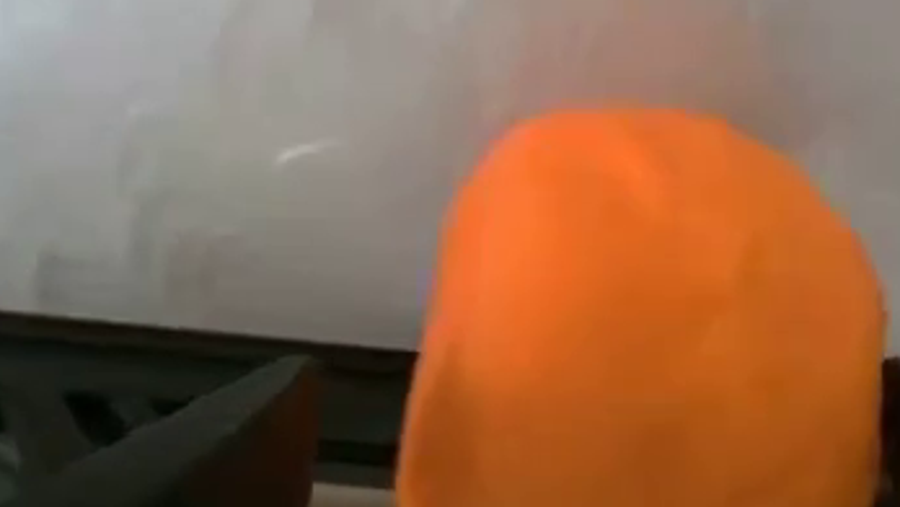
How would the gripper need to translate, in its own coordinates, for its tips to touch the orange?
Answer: right by 0.1 in, up by 0.4 in, back by 0.5 in
